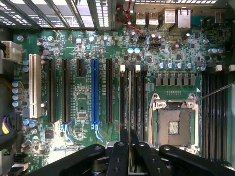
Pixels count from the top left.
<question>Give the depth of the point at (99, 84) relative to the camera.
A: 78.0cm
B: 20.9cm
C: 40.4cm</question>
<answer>B: 20.9cm</answer>
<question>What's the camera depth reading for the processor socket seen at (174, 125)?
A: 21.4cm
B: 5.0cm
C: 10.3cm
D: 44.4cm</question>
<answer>A: 21.4cm</answer>
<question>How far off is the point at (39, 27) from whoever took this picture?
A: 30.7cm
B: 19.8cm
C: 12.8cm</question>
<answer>B: 19.8cm</answer>
